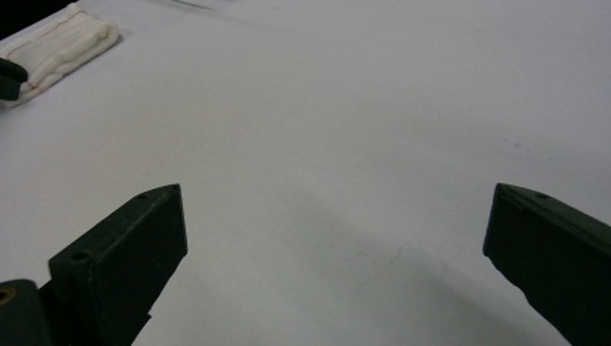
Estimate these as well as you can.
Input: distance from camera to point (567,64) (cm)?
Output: 17.5 cm
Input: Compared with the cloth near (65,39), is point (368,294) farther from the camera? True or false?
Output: False
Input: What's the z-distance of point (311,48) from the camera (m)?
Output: 0.248 m
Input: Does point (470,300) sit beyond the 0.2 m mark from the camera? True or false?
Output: False
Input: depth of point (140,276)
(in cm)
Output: 6.9 cm
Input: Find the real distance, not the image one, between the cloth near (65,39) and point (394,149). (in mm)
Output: 390 mm
